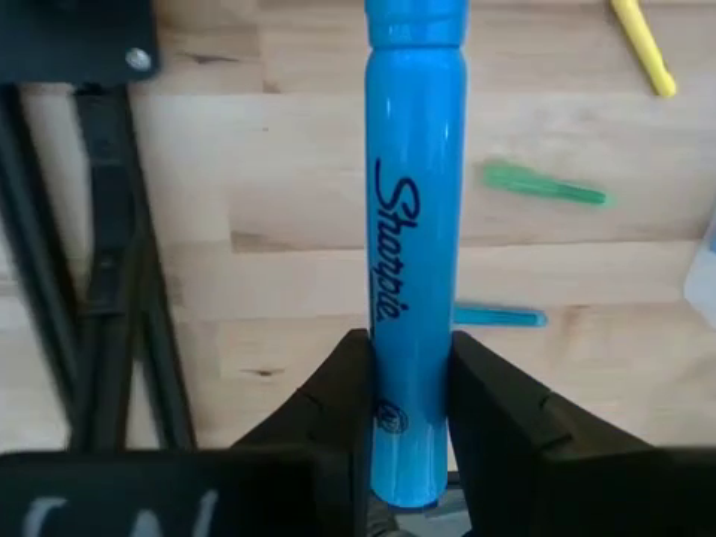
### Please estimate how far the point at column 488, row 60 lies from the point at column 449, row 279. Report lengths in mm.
Approx. 214 mm

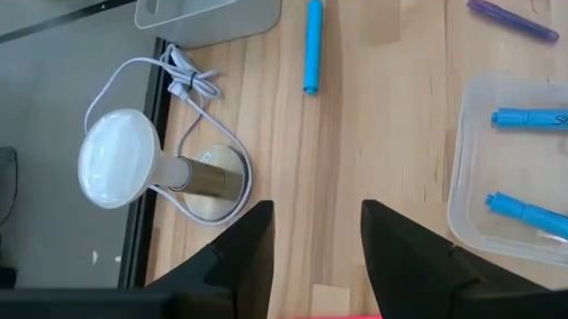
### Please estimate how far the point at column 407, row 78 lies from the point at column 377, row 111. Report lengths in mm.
Approx. 47 mm

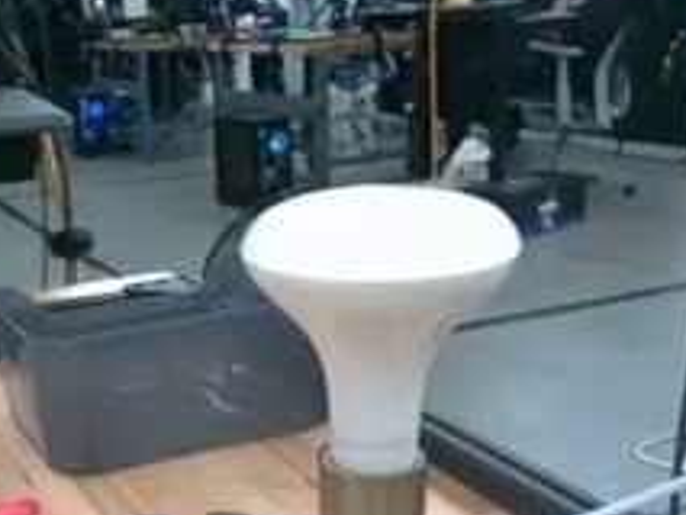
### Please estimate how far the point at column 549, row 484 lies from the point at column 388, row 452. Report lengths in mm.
Approx. 170 mm

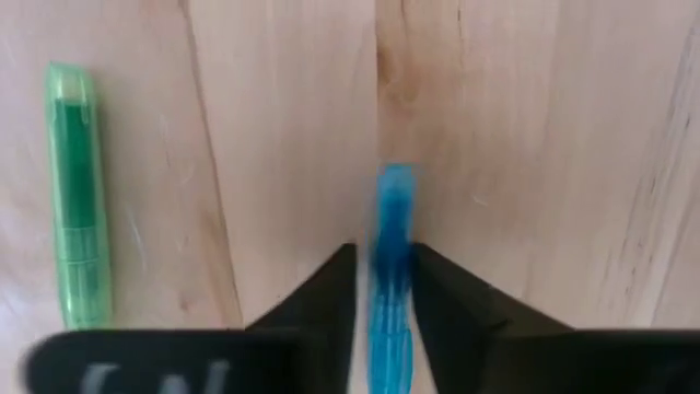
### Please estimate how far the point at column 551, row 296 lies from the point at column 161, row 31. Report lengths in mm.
Approx. 138 mm

